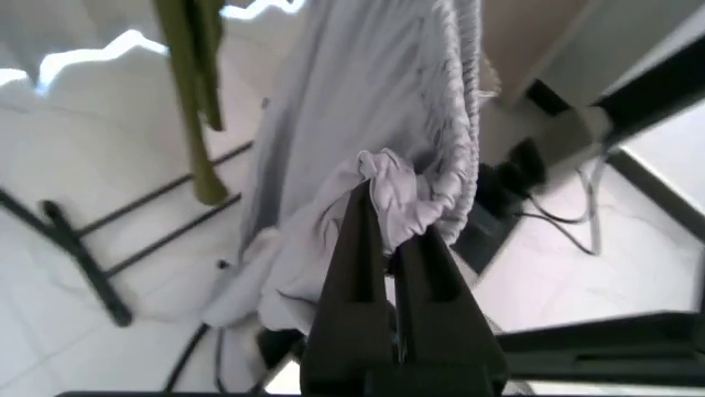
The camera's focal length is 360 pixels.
Tell me the distance from the viewpoint to point (101, 311). Reply in plain English.
About 0.89 meters.
What's the depth of point (597, 236) in this frame? Reply in plain English.
The camera is 1.42 meters from point (597, 236).
Distance of point (555, 29) from the lens? Reply in plain English.
It's about 1.36 meters away.
distance from camera to point (639, 229)? Reply in plain English.
That's 1.50 meters.
From the camera, how far is point (160, 333)? Reply in plain English.
The depth is 0.89 meters.
